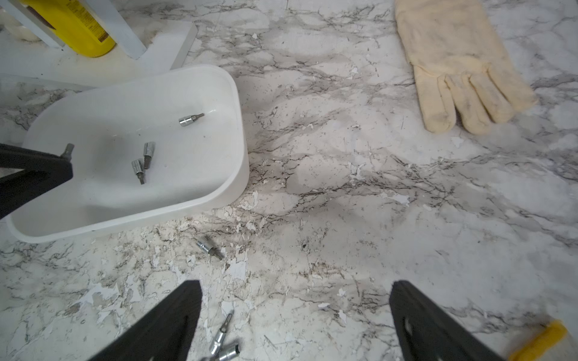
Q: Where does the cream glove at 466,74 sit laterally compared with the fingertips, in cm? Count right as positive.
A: 23.5
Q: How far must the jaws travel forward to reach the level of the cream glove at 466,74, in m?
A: 0.242
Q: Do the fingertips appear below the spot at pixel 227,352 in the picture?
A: no
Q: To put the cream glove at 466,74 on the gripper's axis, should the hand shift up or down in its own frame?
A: up
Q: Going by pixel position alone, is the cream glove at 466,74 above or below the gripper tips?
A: above
